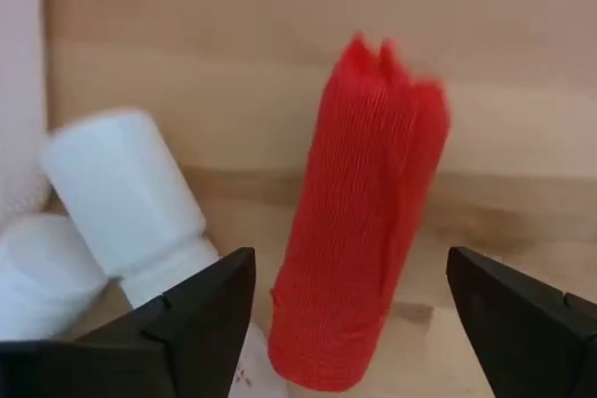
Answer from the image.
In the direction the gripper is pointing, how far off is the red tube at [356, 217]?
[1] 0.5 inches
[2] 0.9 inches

[1]

